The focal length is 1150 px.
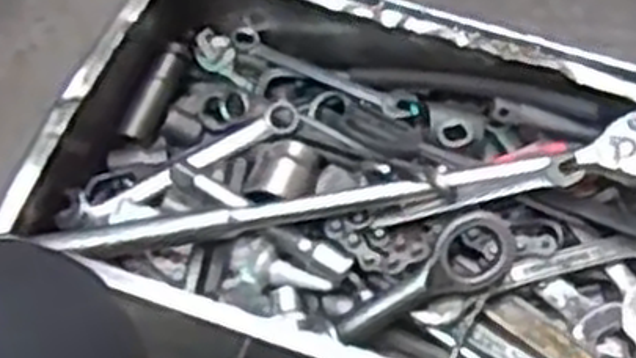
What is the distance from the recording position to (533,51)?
28.39 inches

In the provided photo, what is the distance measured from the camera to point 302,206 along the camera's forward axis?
2.315ft

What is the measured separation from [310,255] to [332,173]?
6.4 cm

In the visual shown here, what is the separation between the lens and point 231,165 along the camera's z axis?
750 millimetres

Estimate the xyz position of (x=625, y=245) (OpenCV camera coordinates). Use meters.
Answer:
(0.193, 0.042, 0.708)

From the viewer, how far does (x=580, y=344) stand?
68.4 centimetres

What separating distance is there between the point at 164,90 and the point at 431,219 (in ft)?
0.74

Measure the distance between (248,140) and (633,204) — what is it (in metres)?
0.25

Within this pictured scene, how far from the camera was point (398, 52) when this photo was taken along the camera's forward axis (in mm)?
770

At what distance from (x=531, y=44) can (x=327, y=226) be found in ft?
0.57

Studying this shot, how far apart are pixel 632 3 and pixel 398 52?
17.1cm

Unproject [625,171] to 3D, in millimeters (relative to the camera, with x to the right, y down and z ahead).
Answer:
(188, -4, 690)

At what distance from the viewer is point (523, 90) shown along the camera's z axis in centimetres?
73.0

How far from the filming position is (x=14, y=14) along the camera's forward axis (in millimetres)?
903

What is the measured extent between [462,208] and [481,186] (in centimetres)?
1.7

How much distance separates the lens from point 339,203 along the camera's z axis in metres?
0.70

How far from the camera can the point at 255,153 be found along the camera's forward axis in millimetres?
745

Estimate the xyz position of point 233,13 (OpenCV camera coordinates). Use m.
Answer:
(-0.058, -0.116, 0.823)

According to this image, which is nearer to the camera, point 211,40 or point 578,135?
point 578,135
